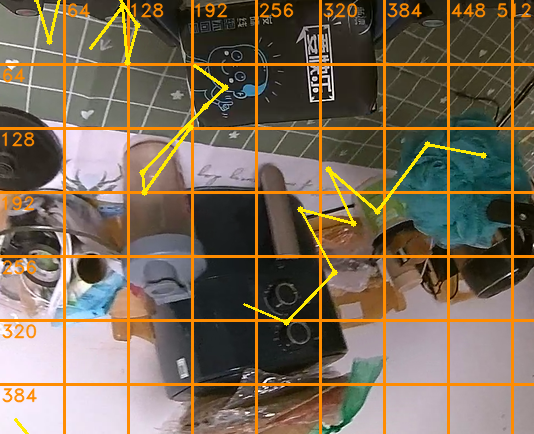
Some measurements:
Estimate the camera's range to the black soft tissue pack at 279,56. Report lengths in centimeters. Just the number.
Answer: 12.4
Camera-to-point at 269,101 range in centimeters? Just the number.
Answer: 13.5
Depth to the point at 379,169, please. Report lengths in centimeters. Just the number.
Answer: 70.0
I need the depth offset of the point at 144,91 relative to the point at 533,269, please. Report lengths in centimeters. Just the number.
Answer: -139.0
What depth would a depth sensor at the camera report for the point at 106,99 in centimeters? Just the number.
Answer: 42.2
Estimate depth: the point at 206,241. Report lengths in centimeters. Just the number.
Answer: 54.4
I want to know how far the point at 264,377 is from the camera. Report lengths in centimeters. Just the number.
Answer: 45.2
